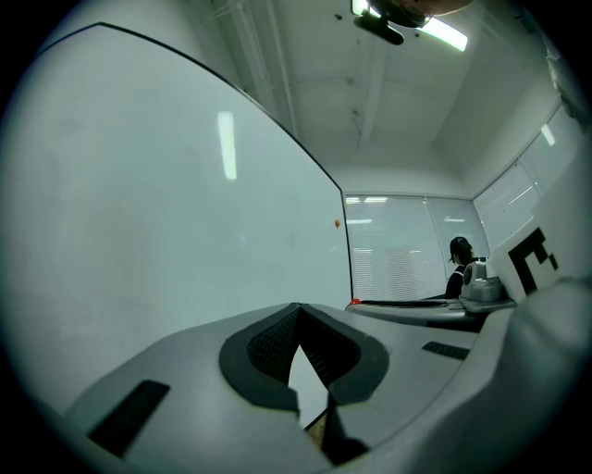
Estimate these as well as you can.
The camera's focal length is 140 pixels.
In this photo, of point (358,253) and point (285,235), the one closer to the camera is point (285,235).
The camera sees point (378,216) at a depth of 169cm.
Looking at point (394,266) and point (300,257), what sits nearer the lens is point (300,257).
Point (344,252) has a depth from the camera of 54cm.
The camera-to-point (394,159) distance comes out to 189cm.
